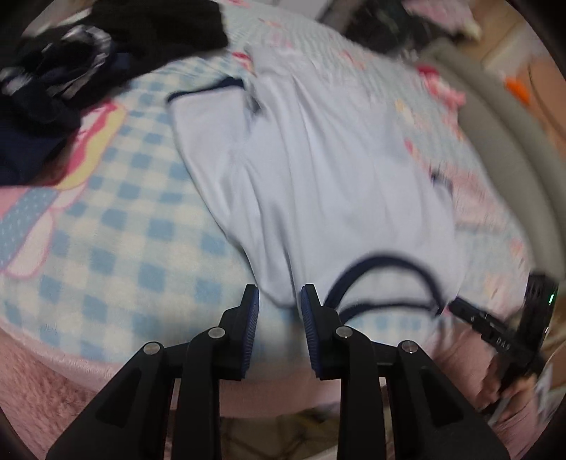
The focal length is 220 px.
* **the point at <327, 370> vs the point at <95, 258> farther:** The point at <95, 258>
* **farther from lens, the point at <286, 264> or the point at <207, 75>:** The point at <207, 75>
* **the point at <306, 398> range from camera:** 12.2 cm
